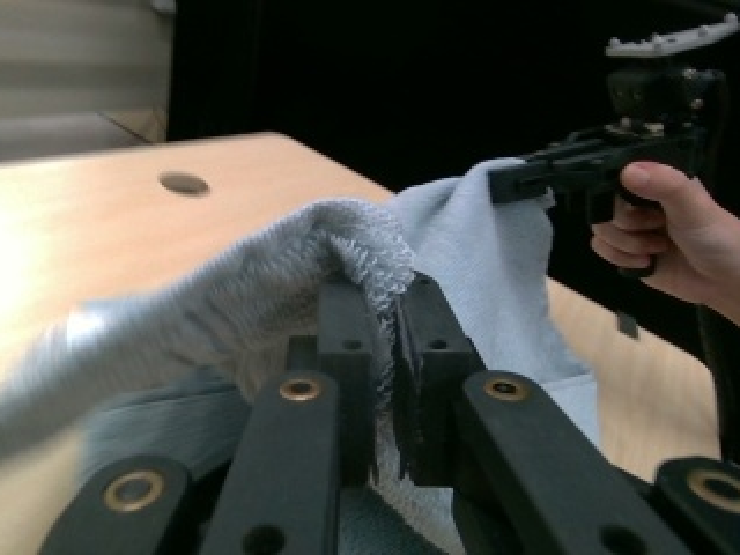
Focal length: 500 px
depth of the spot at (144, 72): 64.1 in
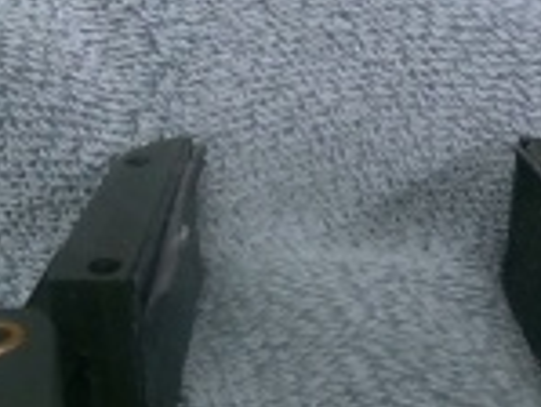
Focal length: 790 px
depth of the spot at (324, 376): 3.6 in
